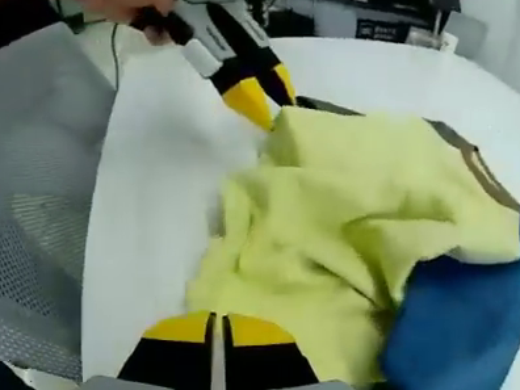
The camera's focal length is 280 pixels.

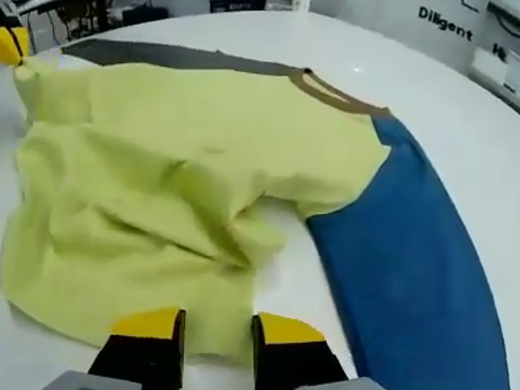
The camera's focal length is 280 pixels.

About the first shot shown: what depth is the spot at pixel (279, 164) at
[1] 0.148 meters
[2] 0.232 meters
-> [2]
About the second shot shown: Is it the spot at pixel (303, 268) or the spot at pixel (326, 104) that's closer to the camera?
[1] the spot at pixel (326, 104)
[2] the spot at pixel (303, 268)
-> [2]
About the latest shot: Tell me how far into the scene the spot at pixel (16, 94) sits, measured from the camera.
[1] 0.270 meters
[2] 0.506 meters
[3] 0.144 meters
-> [1]
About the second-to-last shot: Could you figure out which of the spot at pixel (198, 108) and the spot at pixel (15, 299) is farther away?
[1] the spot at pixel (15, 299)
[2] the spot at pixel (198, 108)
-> [2]
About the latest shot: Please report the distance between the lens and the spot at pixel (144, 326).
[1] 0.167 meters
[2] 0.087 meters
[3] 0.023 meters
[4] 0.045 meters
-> [2]
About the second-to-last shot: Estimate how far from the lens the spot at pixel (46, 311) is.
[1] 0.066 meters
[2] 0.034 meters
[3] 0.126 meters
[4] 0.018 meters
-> [3]
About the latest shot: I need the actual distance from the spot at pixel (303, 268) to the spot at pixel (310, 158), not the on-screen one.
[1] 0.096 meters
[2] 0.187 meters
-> [1]
